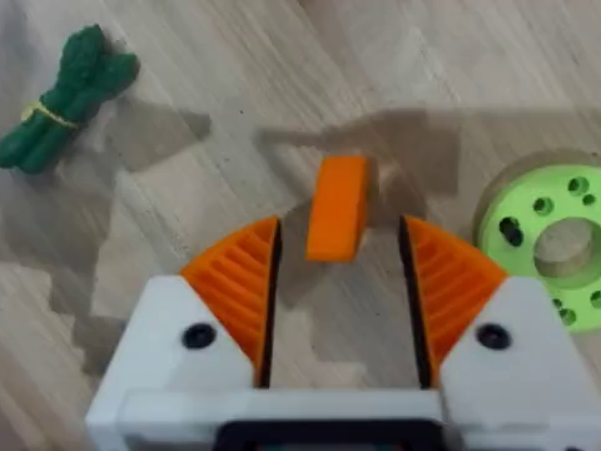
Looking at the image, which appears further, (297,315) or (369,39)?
(297,315)

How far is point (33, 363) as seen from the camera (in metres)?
0.322

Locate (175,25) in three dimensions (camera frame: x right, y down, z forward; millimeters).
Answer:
(-71, -114, 266)

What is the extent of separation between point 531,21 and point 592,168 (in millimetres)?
83

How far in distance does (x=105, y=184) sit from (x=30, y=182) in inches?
2.00

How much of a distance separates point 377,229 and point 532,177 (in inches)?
3.42

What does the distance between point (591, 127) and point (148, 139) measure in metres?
0.250

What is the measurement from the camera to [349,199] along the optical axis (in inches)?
7.39

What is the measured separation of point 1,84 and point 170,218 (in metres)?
0.133

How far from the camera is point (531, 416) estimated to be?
107 millimetres

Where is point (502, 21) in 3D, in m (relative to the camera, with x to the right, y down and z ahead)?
(0.107, -0.107, 0.232)

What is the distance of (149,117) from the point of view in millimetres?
278

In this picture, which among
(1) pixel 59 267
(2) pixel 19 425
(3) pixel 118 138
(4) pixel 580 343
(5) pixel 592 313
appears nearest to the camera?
(5) pixel 592 313

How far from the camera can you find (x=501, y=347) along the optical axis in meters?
0.128

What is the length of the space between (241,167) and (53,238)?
13.3 cm

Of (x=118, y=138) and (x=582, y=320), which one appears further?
(x=118, y=138)

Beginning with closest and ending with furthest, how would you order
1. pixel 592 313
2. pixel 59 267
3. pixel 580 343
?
pixel 592 313
pixel 580 343
pixel 59 267

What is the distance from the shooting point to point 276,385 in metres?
0.291

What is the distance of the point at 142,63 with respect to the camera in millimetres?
273

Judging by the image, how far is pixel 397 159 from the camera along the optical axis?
25.4 centimetres

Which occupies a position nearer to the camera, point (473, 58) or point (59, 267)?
point (473, 58)

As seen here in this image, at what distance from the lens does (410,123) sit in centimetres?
24.9

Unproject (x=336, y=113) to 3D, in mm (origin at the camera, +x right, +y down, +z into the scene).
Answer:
(20, -63, 256)
